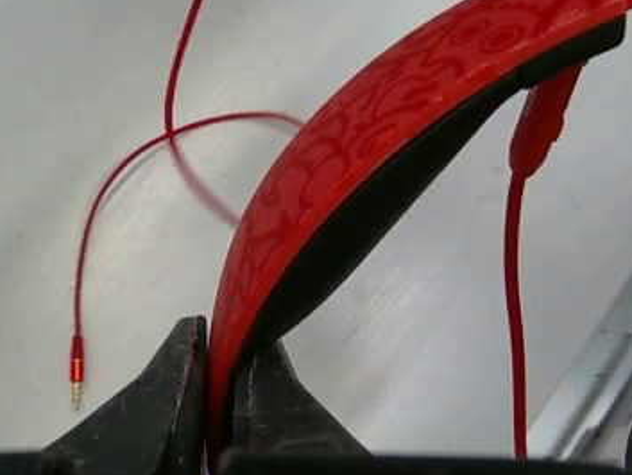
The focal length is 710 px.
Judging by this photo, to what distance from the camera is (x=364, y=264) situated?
41.5 centimetres

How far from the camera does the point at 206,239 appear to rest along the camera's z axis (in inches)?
15.52

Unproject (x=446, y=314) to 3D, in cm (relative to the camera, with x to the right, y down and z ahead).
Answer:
(7.7, 4.6, 42.4)

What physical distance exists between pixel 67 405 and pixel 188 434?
30.1 cm

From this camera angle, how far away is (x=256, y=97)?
0.415m

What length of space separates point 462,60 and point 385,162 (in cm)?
1.7

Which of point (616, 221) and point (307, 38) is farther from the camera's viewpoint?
point (616, 221)

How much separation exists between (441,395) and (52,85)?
28.5 centimetres

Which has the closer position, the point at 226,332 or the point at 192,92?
the point at 226,332

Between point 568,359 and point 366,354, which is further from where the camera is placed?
point 568,359

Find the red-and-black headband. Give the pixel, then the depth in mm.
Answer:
(414, 92), 96 mm

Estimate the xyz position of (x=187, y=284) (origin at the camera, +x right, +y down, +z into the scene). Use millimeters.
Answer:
(-72, 26, 387)

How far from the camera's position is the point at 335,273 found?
106mm

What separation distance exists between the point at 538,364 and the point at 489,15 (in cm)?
37.0

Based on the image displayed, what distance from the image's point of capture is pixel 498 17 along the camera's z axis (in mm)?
97

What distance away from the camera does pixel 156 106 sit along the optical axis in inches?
15.70

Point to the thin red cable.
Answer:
(167, 137)

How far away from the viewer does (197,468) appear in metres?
0.101

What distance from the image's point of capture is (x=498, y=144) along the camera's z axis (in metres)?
0.451
